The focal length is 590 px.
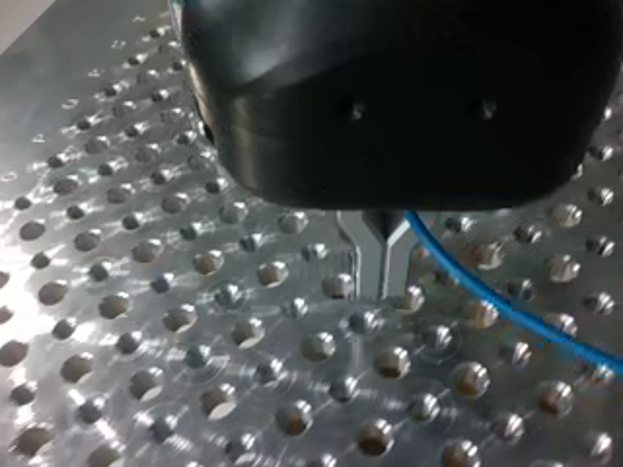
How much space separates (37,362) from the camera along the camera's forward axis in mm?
162

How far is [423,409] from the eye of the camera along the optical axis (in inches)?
5.63

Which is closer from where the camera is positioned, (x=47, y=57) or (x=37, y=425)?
(x=37, y=425)

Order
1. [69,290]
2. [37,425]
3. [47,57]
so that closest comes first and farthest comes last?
[37,425]
[69,290]
[47,57]

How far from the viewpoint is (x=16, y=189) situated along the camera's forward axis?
0.21 meters

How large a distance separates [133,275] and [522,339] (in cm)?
11.2

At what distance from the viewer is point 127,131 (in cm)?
22.2

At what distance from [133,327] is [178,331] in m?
0.01

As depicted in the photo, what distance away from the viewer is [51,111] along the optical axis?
0.23 metres

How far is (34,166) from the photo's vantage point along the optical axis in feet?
0.70

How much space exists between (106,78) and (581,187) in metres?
0.18

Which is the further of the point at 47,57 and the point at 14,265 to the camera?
the point at 47,57

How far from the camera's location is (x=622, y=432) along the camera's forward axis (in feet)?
0.44

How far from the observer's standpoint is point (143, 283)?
0.18 meters

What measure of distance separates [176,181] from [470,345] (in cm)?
11.0

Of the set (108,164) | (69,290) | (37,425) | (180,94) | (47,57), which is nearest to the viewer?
(37,425)

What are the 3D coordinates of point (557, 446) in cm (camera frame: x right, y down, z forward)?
(5.7, 5.0, 13.4)

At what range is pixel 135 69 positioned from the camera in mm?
246

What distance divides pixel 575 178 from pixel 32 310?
0.17 metres

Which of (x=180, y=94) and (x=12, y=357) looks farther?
(x=180, y=94)

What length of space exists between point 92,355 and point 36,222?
58mm

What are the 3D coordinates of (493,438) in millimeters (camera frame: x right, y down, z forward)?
(43, 48, 137)

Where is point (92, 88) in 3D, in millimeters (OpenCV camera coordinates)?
(-86, -57, 240)
